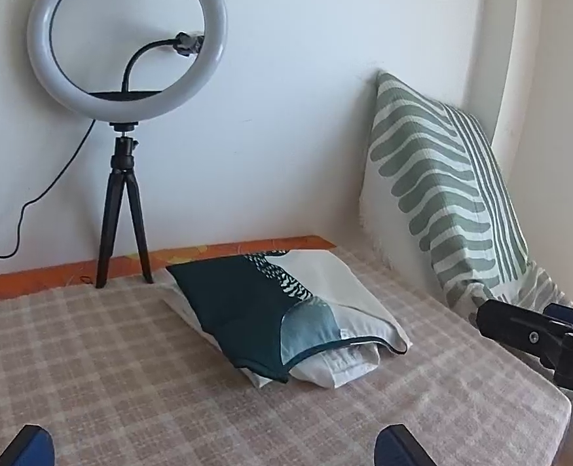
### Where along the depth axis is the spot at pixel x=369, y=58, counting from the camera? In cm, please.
79.6 centimetres.

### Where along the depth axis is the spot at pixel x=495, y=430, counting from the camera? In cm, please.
39.0 centimetres.

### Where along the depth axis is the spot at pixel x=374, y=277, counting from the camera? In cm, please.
72.5 centimetres.

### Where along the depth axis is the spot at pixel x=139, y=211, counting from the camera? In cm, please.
50.1 centimetres.

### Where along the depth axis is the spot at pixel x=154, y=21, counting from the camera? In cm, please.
48.4 centimetres.

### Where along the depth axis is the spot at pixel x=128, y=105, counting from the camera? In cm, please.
45.1 centimetres.

